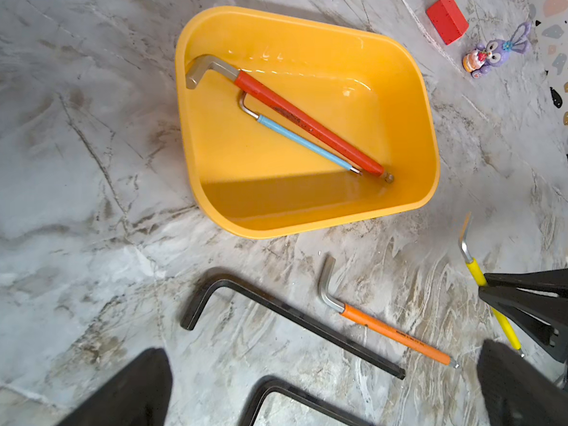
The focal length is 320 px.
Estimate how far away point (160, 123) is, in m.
0.260
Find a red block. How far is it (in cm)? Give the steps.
Location: (447, 17)
Opposite edges: (437, 1), (459, 37)
Apparent size = √((459 − 437)² + (37 − 1)²) = 42 px
True size ≈ 5.7 cm
Distance = focal length × true size / apparent size = 320 × 5.7 / 42 = 43.4 cm
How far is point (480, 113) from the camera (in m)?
0.497
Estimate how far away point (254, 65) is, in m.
0.302
